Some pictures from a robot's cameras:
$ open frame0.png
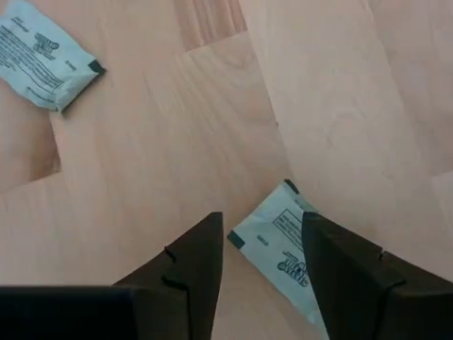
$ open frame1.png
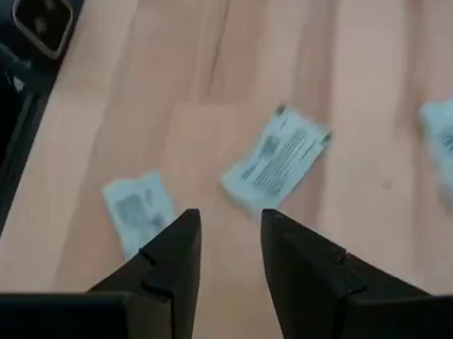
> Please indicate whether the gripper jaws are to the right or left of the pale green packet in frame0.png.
Right.
